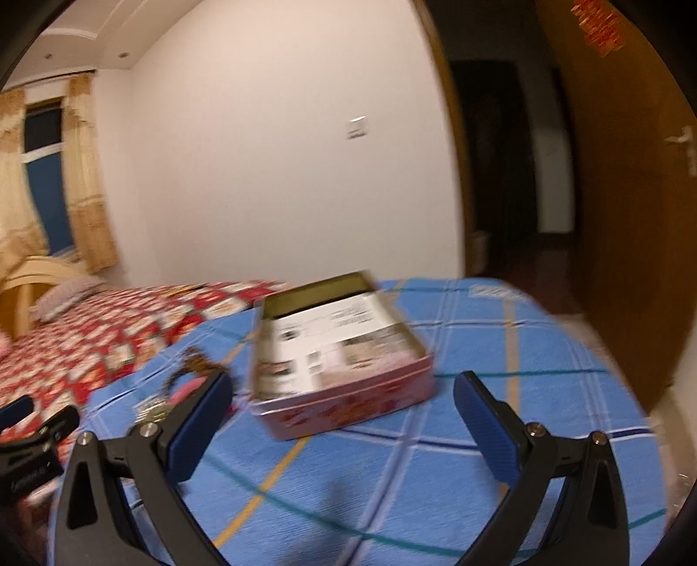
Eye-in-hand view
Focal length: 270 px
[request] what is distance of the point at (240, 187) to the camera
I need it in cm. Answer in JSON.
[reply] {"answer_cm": 144.1}
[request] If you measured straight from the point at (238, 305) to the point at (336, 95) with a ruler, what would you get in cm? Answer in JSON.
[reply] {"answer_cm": 116.0}
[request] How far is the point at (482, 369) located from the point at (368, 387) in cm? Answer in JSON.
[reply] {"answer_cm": 11.3}
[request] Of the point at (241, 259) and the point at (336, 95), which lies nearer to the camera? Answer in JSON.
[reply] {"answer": "point at (336, 95)"}
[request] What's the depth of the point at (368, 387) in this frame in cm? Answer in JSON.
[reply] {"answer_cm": 18.8}
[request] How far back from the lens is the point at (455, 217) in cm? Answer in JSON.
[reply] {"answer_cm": 115.1}
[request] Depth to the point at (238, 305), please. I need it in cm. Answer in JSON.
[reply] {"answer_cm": 51.2}
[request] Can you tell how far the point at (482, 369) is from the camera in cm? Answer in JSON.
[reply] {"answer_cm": 21.5}
